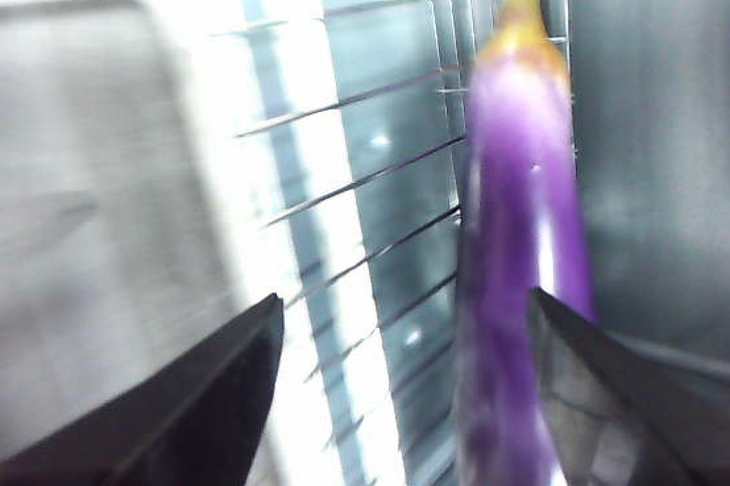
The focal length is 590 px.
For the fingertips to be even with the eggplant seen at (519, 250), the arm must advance 5.1 cm.
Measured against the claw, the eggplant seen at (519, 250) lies right.
